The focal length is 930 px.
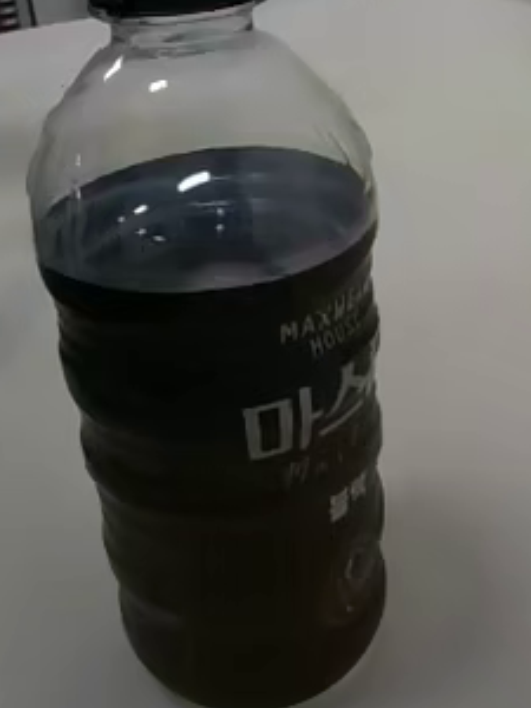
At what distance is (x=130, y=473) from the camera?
0.621 ft

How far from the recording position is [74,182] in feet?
0.530

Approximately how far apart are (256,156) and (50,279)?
0.149 feet

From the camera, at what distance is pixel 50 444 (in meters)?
0.323

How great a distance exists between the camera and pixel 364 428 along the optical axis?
0.651ft

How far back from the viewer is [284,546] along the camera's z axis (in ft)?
0.642

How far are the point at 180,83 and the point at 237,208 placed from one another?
0.023 metres

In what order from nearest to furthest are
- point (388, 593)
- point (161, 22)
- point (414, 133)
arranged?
point (161, 22), point (388, 593), point (414, 133)

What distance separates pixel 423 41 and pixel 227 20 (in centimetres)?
59.9

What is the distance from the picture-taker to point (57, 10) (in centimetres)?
276.8

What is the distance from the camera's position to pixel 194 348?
0.539ft

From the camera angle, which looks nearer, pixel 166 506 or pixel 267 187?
pixel 267 187

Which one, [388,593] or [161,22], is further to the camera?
[388,593]

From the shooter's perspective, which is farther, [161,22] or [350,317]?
[350,317]

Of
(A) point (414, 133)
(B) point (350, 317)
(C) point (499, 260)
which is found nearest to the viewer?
(B) point (350, 317)

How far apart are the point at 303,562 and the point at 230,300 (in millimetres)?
69

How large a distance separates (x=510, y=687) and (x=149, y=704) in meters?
0.088

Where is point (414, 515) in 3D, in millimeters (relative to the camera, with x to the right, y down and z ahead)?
(44, 48, 278)

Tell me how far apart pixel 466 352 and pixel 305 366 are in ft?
0.615

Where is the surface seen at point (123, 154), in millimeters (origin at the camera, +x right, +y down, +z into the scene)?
(-24, -34, 158)

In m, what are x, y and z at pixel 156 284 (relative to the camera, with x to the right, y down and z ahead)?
(-0.018, -0.012, 0.159)

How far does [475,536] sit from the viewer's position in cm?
26.9

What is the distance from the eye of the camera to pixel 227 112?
158 mm
